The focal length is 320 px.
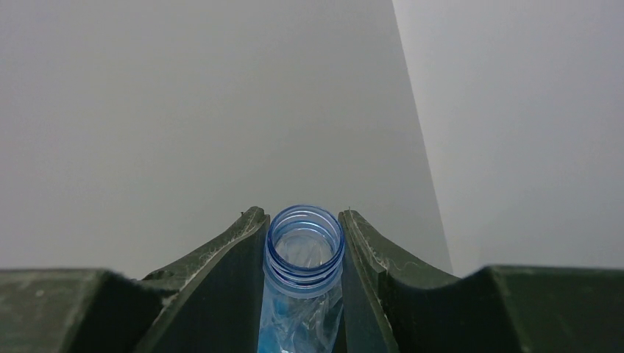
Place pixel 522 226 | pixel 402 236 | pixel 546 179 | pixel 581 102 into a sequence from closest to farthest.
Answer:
pixel 581 102 → pixel 546 179 → pixel 522 226 → pixel 402 236

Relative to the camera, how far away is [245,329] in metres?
0.094

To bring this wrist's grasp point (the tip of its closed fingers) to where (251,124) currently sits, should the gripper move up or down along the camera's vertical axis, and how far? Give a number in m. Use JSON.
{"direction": "up", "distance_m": 0.081}

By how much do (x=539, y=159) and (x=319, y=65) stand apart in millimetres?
282

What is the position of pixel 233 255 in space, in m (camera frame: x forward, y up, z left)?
(0.089, -0.022, 0.021)

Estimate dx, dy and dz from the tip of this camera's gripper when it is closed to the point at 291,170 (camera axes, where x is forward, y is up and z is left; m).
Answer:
(0.281, 0.026, 0.021)

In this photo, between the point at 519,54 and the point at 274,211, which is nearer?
the point at 519,54

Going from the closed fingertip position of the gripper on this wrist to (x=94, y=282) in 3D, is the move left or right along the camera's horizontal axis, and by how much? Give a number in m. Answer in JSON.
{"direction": "left", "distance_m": 0.019}

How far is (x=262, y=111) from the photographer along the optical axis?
0.394 m

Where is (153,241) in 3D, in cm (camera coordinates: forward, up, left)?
(38.1, -7.9, 18.7)

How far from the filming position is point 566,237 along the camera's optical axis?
0.372 m

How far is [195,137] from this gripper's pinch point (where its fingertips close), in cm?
26.3

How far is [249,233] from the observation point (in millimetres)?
107

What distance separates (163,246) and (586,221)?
0.481 m

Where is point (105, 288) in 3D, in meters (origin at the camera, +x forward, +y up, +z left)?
(0.034, -0.012, 0.022)

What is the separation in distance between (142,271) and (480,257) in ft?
1.660

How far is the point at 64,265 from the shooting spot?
0.347 meters

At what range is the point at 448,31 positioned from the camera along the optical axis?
1.308 feet

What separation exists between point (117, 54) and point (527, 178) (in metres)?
0.478

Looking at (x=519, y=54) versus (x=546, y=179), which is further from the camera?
(x=546, y=179)

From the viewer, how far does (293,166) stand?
1.411ft

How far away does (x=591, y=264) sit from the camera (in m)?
0.358

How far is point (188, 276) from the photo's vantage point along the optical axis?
7.1cm

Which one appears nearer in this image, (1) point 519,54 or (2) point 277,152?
(1) point 519,54

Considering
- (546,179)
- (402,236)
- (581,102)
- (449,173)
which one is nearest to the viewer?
(581,102)

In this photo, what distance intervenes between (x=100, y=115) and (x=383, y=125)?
359 millimetres

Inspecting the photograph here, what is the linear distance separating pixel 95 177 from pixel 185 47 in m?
0.170
